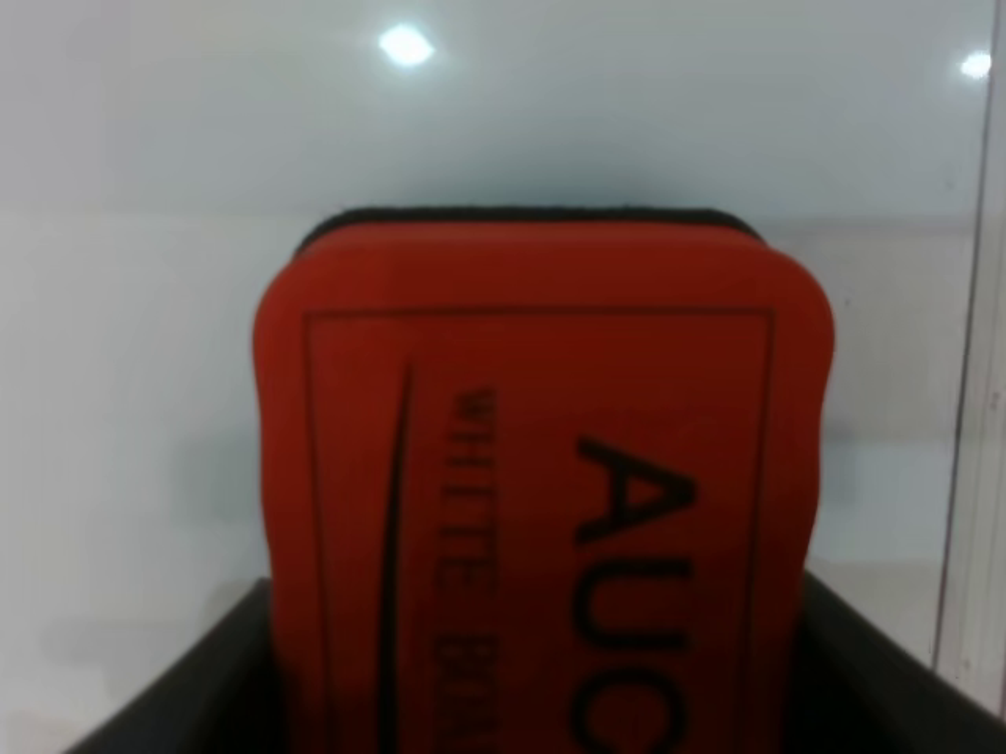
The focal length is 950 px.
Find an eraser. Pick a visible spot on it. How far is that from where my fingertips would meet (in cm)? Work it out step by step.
Where the fingertips would meet: pixel (526, 617), depth: about 12.0 cm
Eraser: pixel (541, 487), depth: about 9.1 cm
Forward = object depth - fingertip depth = 9.1 - 12.0 = -2.9 cm
Right of the fingertips: about 0.1 cm
Down from the fingertips: about -2.0 cm
Total distance = sqrt(forward^2 + right^2 + down^2) = sqrt((-2.9)^2 + 0.1^2 + (-2.0)^2) = 3.5 cm
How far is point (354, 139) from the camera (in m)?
0.140
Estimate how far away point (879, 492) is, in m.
0.154
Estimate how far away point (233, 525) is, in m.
0.151
